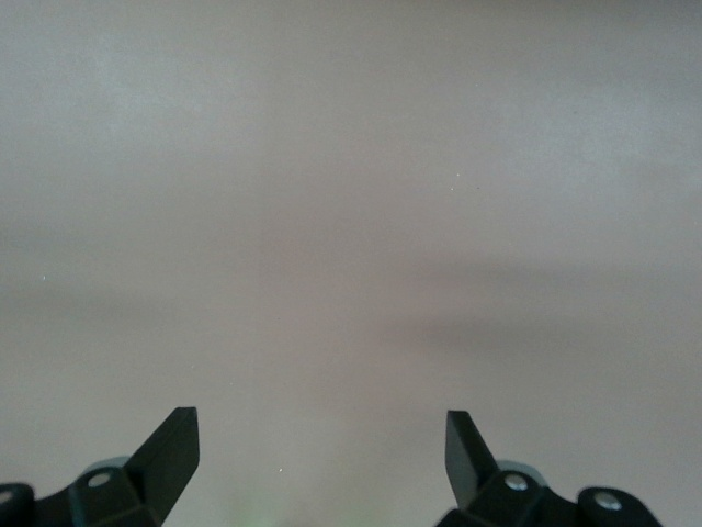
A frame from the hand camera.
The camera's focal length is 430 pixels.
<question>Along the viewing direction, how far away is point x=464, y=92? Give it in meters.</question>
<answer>It's 0.515 m away.</answer>
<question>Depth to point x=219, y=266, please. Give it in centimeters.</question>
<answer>Point x=219, y=266 sits about 55.3 cm away.</answer>
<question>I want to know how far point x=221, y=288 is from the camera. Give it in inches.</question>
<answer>Approximately 22.1 in.</answer>
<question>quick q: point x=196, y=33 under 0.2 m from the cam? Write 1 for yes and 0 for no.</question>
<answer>0</answer>
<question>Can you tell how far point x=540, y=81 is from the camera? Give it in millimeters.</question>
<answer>514 mm or so.</answer>
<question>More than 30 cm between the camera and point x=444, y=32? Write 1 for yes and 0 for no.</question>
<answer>1</answer>
